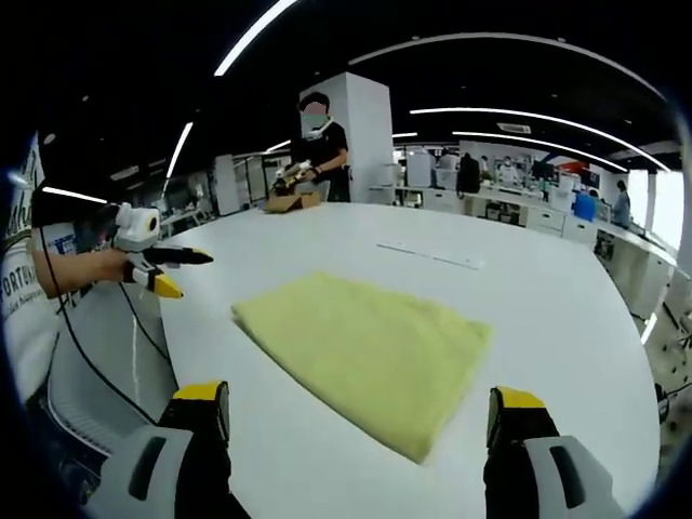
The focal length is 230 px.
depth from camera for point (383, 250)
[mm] approximately 605 millimeters
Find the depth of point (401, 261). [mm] approximately 533 millimeters
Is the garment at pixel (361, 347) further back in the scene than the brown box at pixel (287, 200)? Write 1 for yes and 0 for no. 0
